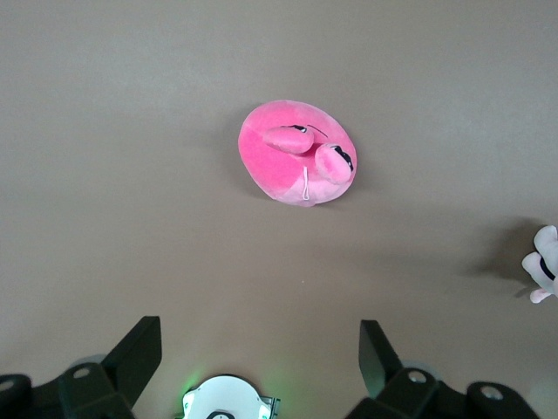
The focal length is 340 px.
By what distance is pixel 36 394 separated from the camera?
0.341 feet

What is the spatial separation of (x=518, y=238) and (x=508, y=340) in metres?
0.205

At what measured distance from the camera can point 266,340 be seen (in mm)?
672

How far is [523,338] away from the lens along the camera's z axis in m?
0.649

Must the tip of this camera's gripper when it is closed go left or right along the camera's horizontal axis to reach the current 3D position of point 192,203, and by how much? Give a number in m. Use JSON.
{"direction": "left", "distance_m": 0.153}

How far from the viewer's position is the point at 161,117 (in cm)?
58.7

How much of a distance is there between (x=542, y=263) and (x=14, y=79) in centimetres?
96.7

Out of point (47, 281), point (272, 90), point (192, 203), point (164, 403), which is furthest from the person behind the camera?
point (164, 403)

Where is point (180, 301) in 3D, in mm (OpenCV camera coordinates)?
(-197, 173, 661)

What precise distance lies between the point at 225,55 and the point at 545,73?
0.527m

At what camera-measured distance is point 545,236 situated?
577 mm

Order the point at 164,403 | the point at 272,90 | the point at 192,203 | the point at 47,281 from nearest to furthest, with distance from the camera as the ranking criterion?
the point at 272,90, the point at 192,203, the point at 47,281, the point at 164,403

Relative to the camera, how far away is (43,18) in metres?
0.562

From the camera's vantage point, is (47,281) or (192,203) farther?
(47,281)

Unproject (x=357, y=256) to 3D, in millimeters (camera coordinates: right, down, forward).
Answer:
(142, 80, 627)

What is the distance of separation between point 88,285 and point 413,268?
2.066ft

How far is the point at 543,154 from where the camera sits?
1.890 ft

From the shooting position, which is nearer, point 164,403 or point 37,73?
point 37,73

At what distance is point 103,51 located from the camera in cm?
56.8

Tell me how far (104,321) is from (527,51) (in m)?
0.906

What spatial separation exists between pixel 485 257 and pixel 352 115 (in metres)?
0.357

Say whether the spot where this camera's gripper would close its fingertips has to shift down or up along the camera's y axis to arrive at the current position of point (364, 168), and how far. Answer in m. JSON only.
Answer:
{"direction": "up", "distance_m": 0.140}

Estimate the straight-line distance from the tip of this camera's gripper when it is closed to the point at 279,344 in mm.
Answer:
546

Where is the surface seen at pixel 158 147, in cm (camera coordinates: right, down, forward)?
(-21.9, -11.6, 59.8)

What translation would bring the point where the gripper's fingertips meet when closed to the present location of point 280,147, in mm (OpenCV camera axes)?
(9, -144, 255)

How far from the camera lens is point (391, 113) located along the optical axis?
57.0 centimetres

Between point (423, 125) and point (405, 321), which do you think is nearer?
point (423, 125)
